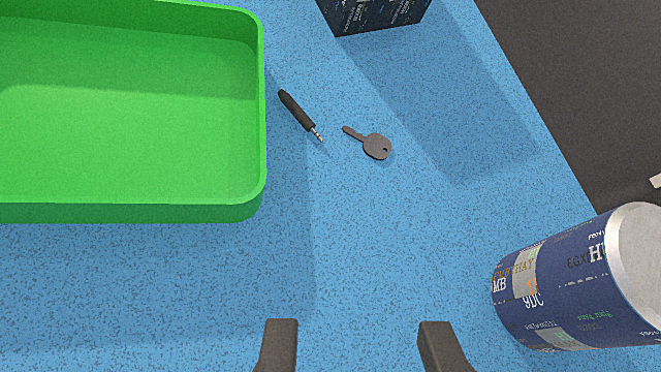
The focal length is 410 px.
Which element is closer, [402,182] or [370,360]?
[370,360]

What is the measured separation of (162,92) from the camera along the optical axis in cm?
30.4

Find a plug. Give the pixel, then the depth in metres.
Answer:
(298, 113), 0.318 metres

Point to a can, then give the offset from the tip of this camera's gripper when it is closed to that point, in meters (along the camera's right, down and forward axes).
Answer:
[586,284], offset (0.130, 0.013, 0.108)

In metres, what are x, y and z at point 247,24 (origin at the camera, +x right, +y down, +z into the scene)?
(-0.066, -0.128, 0.322)

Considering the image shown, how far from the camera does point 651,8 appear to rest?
217.5 centimetres

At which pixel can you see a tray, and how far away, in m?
(130, 112), 0.291 m

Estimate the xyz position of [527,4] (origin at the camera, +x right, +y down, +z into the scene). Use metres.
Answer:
(0.933, -0.860, 1.927)

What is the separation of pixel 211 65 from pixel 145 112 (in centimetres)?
6.5

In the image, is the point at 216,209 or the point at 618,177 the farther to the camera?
the point at 618,177

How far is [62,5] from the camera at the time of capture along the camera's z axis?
0.970ft

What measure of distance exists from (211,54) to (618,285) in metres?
0.31

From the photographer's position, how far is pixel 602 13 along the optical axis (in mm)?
2045

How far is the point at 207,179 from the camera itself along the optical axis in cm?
28.4

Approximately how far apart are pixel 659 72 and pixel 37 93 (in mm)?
2485

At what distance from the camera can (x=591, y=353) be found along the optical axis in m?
0.30

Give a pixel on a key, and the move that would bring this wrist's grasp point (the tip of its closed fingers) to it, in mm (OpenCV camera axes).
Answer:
[371, 144], offset (25, -74, 218)

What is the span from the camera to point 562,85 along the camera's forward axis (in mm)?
1743

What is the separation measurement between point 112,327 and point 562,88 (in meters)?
1.93

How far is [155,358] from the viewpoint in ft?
0.77

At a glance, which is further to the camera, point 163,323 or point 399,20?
point 399,20
